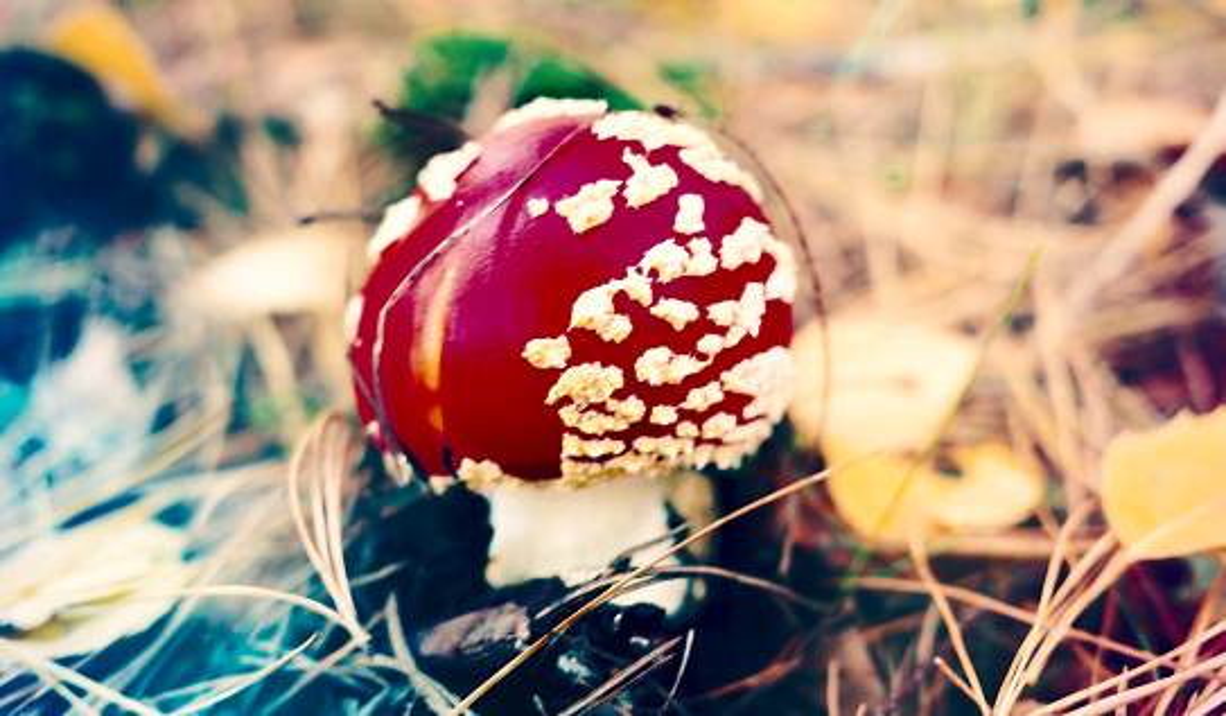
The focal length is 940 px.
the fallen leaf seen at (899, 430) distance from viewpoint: 151 mm
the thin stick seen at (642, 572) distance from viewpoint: 114 mm
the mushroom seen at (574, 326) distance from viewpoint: 105 mm
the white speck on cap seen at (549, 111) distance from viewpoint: 121 mm
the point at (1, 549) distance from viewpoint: 130 mm
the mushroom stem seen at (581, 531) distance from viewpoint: 123 mm
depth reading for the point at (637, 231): 108 mm
